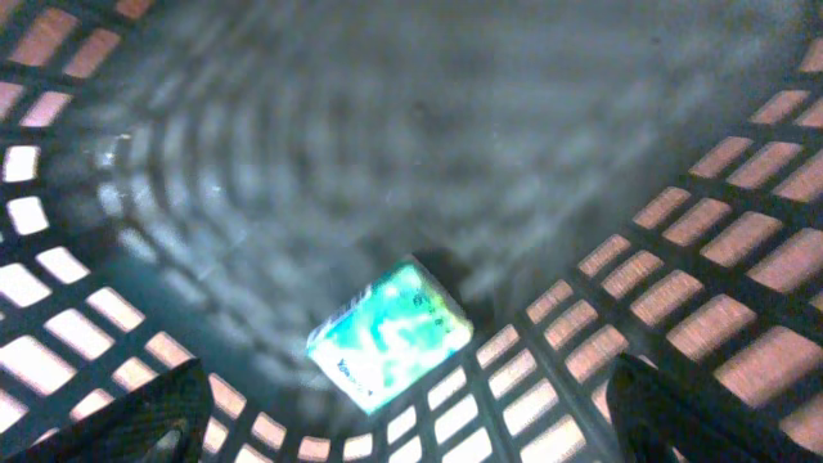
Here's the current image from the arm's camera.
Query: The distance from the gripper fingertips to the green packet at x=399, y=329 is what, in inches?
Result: Measured from the fingertips, the green packet at x=399, y=329 is 4.8 inches away.
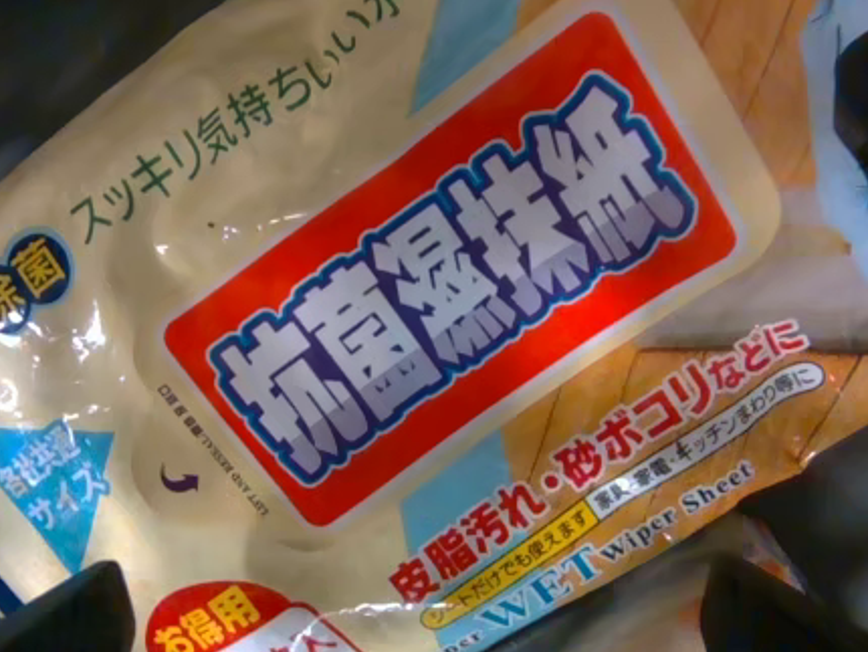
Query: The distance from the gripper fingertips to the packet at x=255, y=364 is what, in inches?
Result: Measured from the fingertips, the packet at x=255, y=364 is 1.7 inches away.
